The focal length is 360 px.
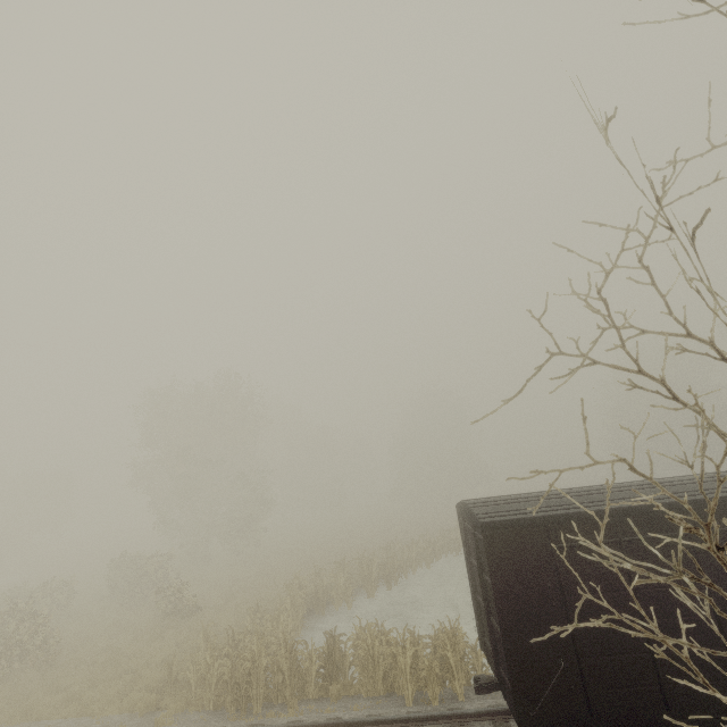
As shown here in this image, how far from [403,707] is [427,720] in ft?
3.87

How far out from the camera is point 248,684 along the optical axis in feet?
35.2

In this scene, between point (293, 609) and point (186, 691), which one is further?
point (293, 609)

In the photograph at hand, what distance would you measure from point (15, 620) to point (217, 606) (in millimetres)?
8530

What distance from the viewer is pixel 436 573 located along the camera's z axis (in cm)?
2364

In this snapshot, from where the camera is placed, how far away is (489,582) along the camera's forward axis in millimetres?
7562

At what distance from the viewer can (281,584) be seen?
2302cm

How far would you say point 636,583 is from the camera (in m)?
3.29

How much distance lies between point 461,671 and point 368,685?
8.99 ft

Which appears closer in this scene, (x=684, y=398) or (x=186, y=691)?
(x=186, y=691)

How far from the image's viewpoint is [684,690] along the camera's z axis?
21.5ft

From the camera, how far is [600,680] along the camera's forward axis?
6.70 m

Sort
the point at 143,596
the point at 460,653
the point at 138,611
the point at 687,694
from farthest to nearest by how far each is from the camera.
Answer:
the point at 143,596 > the point at 138,611 > the point at 460,653 > the point at 687,694

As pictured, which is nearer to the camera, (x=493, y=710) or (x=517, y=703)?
(x=517, y=703)

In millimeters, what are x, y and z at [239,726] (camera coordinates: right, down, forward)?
(-3294, 9610, 9625)

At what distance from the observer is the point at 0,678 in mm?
14250

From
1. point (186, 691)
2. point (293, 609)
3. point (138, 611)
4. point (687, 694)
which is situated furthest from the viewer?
point (138, 611)

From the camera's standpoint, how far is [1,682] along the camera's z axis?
46.7ft
